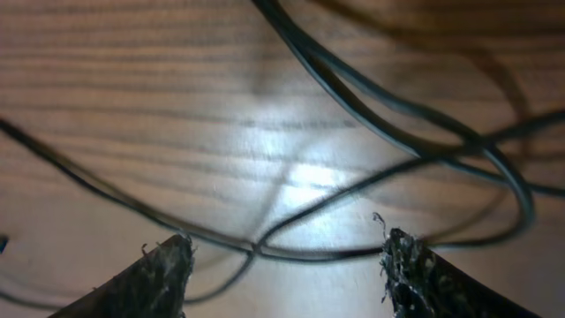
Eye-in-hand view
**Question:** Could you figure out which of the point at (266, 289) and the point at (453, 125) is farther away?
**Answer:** the point at (266, 289)

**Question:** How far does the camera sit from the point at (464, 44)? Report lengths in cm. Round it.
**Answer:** 11 cm

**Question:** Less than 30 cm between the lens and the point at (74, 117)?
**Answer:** yes

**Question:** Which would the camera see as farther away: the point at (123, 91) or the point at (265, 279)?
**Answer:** the point at (265, 279)

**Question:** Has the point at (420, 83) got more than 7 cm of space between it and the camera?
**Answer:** yes

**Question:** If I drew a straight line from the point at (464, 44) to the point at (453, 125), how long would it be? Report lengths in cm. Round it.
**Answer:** 3 cm

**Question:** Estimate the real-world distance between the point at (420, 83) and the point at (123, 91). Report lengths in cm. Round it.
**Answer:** 14 cm

